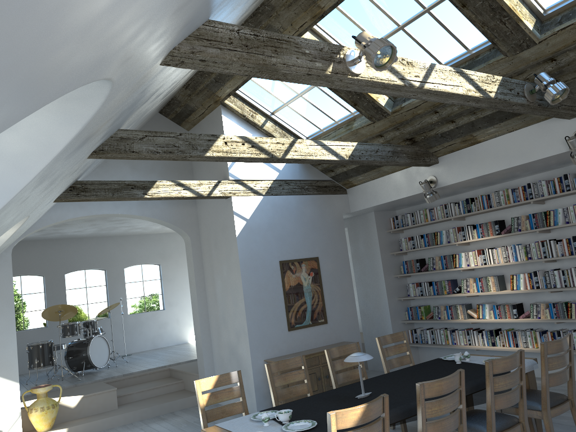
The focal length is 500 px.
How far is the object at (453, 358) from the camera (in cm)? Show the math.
Endpoints: (442, 357), (465, 359)
Physical size ≈ 25.1 cm
Size in pixels = √((465 − 442)² + (359 − 357)²) = 23 px
Depth = focal length × physical size / size in pixels = 500 × 25.1 / 23 = 545.7 cm
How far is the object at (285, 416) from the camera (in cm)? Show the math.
Endpoints: (276, 416), (291, 416)
Physical size ≈ 11.7 cm
Size in pixels = 291 − 276 = 15 px
Depth = focal length × physical size / size in pixels = 500 × 11.7 / 15 = 390.0 cm
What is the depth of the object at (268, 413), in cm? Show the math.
Endpoints: (250, 417), (276, 413)
Physical size ≈ 20.7 cm
Size in pixels = √((276 − 250)² + (417 − 413)²) = 26 px
Depth = focal length × physical size / size in pixels = 500 × 20.7 / 26 = 398.1 cm
